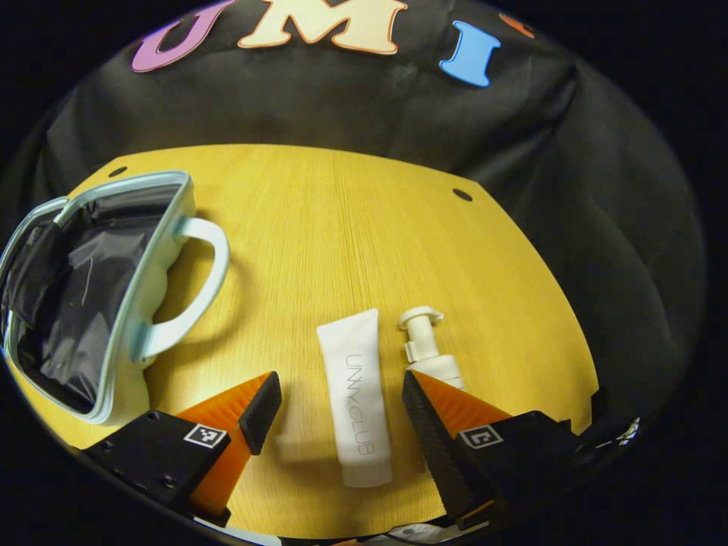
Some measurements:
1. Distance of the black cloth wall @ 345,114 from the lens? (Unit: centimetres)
Roughly 47.5 cm
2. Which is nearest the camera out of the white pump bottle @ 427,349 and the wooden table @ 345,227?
The white pump bottle
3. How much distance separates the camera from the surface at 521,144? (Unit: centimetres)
Roughly 54.3 cm
